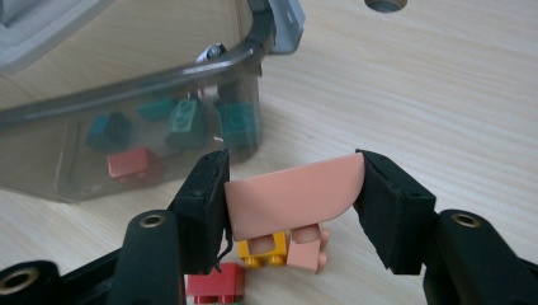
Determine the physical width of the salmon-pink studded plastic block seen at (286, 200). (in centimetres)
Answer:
Approximately 1.9 centimetres.
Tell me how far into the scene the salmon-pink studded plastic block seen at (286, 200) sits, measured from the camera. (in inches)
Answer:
3.5 inches.
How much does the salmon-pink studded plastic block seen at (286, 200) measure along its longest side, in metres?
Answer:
0.046 metres.
